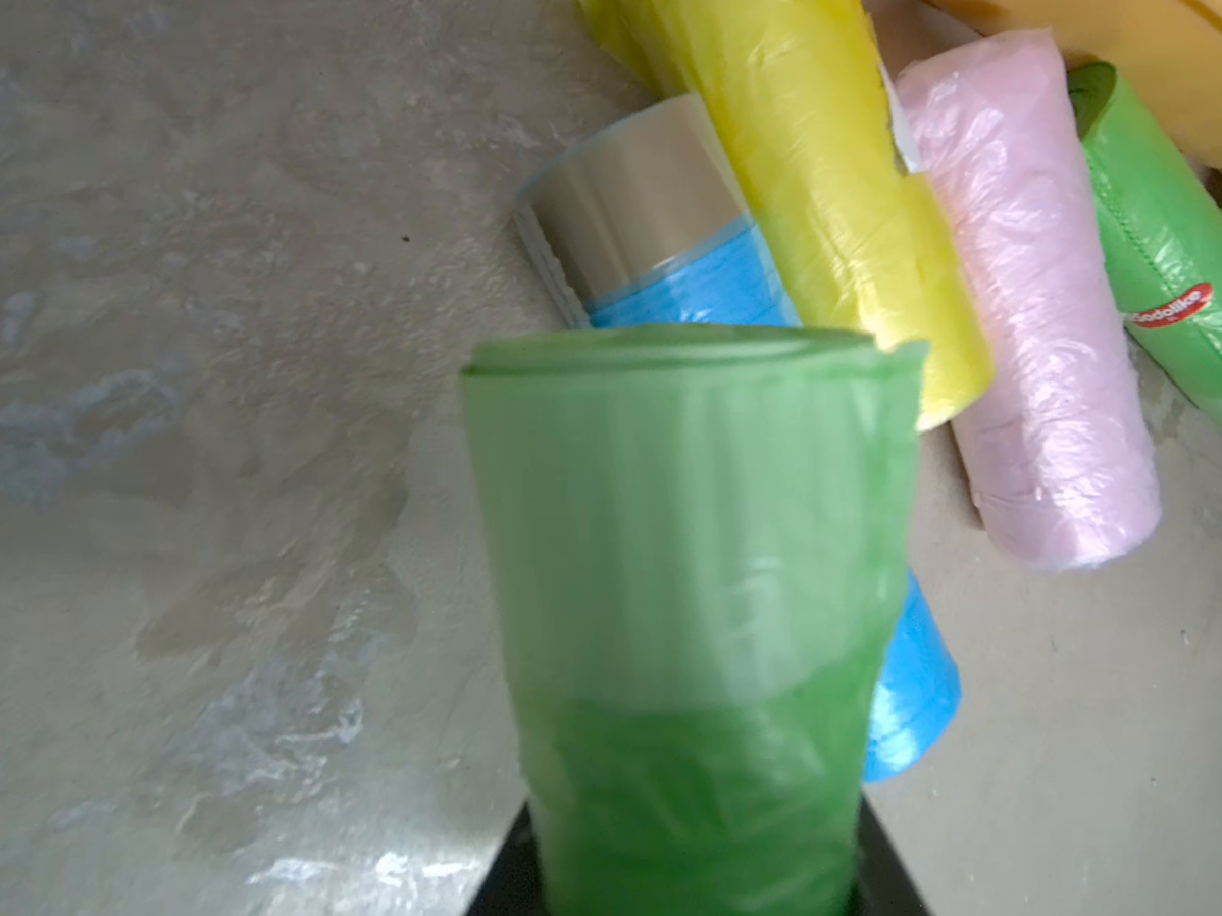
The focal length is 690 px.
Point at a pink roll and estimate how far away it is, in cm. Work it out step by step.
Location: (1053, 440)
Endpoints: (963, 47), (1082, 566)
Size in the image = √((1082 − 963)² + (566 − 47)²) = 532 px
Actual size ≈ 13.2 cm
Depth = focal length × actual size / size in the image = 690 × 13.2 / 532 = 17.1 cm
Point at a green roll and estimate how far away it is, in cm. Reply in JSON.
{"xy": [1210, 316], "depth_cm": 21.8}
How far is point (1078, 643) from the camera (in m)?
0.239
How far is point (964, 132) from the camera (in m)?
0.164
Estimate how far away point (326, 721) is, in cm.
13.9
